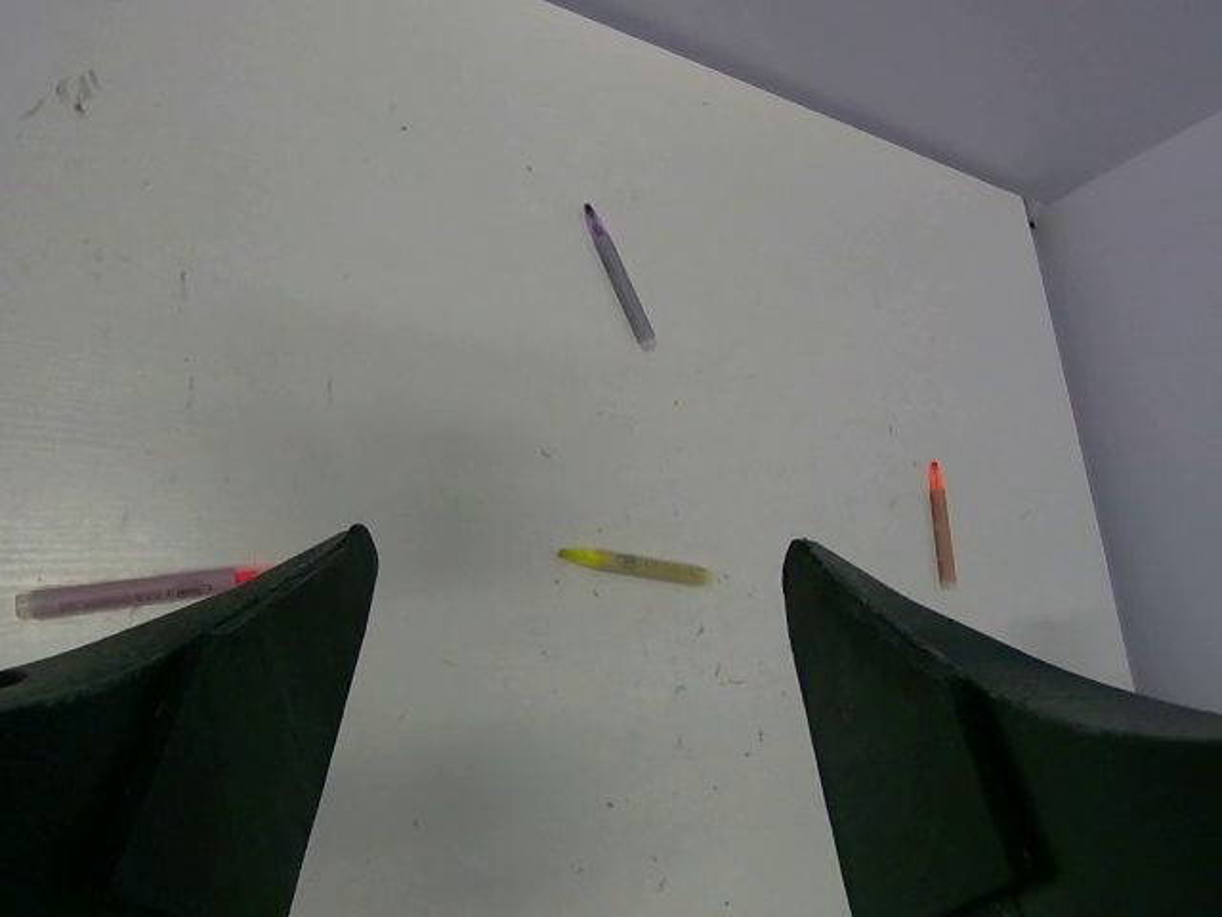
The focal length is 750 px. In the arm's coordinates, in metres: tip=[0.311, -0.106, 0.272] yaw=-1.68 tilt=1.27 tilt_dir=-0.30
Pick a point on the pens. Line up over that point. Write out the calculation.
Pens: pixel (634, 566)
Going straight down, the gripper lands at: (325, 647)
Error right in the picture ~ 0.173 m
Error up in the picture ~ 0.058 m
Picture right, in the arm's axes = (cos(yaw), sin(yaw)) = (cos(-1.68), sin(-1.68)) = (-0.109, -0.994)
Picture up, in the arm's axes = (-sin(yaw), cos(yaw)) = (0.994, -0.109)
Move = error right * picture right + error up * picture up = 0.173 * (-0.109, -0.994) + 0.058 * (0.994, -0.109) = (0.039, -0.178) m
Target = tip + move = (0.311, -0.106) + (0.039, -0.178) = (0.350, -0.284) m
Length of the move = sqrt(0.039**2 + (-0.178)**2) = 0.182 m
Lined up before the move (within 0.02 m)? 0.182 >= 0.02, so no
